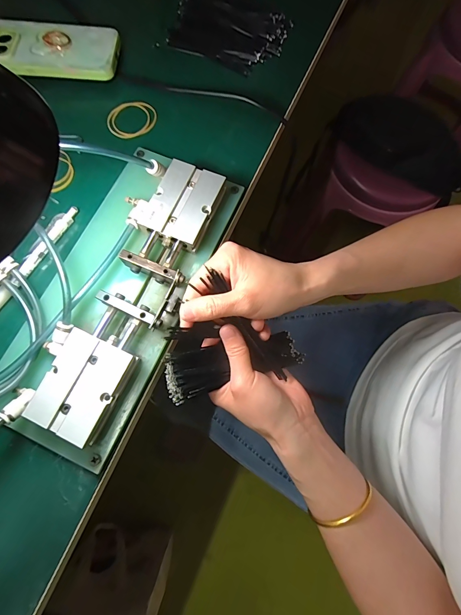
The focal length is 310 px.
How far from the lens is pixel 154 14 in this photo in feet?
1.24

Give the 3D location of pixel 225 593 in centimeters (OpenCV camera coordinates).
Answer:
(-1.8, 99.5, 109.7)

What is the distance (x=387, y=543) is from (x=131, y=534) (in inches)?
29.12

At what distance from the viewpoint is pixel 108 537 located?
0.73 meters

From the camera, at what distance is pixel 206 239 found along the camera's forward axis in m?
0.29

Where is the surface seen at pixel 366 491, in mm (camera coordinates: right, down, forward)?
(112, 151, 258)

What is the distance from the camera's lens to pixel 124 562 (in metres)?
0.69

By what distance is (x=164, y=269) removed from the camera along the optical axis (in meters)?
0.26

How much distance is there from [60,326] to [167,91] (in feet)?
0.92

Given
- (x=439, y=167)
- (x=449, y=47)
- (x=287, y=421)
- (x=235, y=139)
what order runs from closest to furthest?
(x=287, y=421), (x=235, y=139), (x=439, y=167), (x=449, y=47)

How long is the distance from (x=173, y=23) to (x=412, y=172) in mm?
527

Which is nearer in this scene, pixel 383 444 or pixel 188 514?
pixel 383 444

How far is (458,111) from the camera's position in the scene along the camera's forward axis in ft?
3.85

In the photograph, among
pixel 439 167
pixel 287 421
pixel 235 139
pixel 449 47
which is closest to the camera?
pixel 287 421

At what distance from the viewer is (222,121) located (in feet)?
1.08

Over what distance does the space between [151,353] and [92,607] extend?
0.66 metres

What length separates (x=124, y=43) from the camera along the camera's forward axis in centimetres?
36.6

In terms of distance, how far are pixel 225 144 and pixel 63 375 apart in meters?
0.27

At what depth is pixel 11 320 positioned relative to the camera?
275 millimetres

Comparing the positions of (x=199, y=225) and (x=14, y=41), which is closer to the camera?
(x=199, y=225)

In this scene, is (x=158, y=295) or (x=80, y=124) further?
(x=80, y=124)

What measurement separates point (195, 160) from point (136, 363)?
21.6cm

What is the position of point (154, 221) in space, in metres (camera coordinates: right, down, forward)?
(-0.067, -0.076, 0.273)
